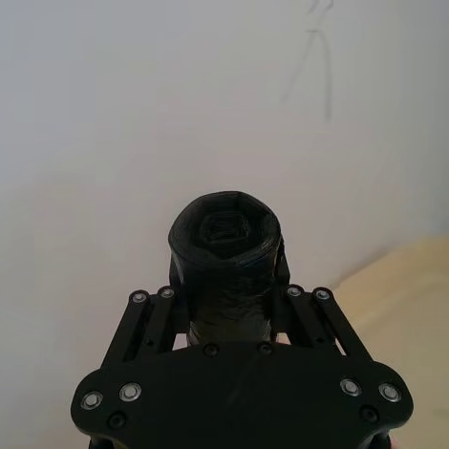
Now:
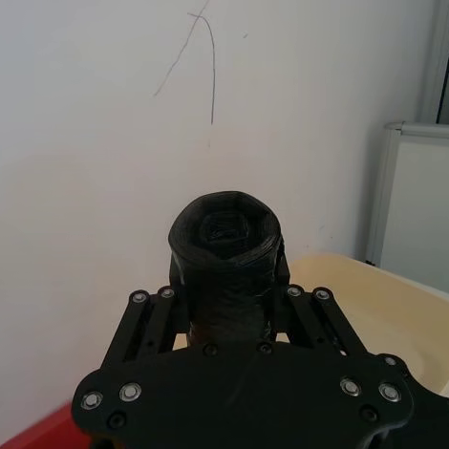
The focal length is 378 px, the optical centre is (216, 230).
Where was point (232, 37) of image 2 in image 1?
[332, 42]
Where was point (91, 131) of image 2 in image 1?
[226, 138]
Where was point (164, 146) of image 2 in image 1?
[280, 145]
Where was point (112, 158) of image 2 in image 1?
[241, 158]
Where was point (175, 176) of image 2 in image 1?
[290, 170]
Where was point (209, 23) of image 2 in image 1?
[312, 34]
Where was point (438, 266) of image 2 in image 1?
out of view
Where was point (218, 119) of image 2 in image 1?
[323, 117]
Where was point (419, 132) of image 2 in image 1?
out of view
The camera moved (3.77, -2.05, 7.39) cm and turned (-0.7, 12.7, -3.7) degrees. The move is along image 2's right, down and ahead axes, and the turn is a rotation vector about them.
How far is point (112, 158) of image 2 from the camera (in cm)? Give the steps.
In image 1: (241, 158)
Lens distortion: small
With the camera's turn undone = (241, 158) rotated by (0.7, -12.7, 3.7) degrees = (162, 152)
Parallax in x = 162 - 112 = 50 px
Pixels from centre = 162 - 216 = -54 px
Depth = (focal length * move right - pixels from centre * move ahead) / parallax = (378 * 3.77 - (-54) * 7.39) / 50 = (1425.06 - (-399.06)) / 50 = 1824.12 / 50 = 36.5 cm
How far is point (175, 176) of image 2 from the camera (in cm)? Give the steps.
In image 1: (290, 170)
Lens distortion: small
With the camera's turn undone = (290, 170) rotated by (0.7, -12.7, 3.7) degrees = (209, 169)
Parallax in x = 209 - 175 = 34 px
Pixels from centre = 209 - 216 = -7 px
Depth = (focal length * move right - pixels from centre * move ahead) / parallax = (378 * 3.77 - (-7) * 7.39) / 34 = (1425.06 - (-51.73)) / 34 = 1476.79 / 34 = 43.4 cm
